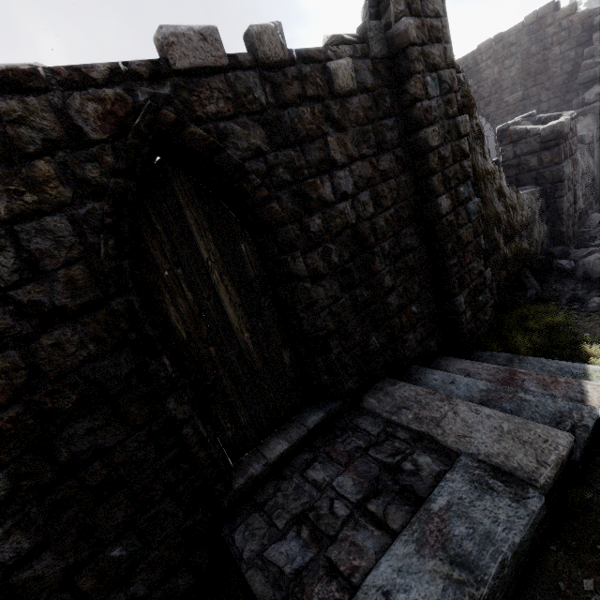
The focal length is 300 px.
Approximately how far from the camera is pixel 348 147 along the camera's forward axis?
13.7 ft

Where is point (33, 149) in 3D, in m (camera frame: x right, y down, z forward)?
(-2.04, -1.15, 2.30)

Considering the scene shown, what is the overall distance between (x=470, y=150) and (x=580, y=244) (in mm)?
4889

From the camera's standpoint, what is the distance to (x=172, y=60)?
9.00 feet

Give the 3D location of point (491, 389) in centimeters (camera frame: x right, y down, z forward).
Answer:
(270, 126, 423)

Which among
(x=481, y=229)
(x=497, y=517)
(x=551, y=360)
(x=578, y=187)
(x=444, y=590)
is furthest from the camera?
(x=578, y=187)

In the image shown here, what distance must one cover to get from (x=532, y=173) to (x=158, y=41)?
9.51 meters

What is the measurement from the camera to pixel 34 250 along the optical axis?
2369mm

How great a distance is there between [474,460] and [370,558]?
145 cm

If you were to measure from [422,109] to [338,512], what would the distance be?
552cm

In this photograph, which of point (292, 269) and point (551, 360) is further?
point (551, 360)

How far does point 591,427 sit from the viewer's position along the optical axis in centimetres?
333

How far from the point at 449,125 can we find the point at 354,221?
2.52 metres

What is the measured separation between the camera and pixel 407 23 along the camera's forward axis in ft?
13.7

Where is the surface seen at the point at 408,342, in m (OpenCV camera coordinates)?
(1.90, 0.75, 5.25)

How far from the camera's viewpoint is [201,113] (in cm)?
298

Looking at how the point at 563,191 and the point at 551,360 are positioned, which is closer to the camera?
the point at 551,360

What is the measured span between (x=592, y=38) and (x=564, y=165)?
10.3 m

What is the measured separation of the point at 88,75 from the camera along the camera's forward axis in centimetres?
246

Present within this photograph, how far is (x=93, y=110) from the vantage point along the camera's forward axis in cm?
248

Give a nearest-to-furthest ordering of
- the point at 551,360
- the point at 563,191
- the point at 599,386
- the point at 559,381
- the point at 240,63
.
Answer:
the point at 240,63 → the point at 599,386 → the point at 559,381 → the point at 551,360 → the point at 563,191

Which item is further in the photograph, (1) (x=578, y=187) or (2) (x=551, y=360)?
(1) (x=578, y=187)

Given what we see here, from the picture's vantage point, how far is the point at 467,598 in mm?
2252
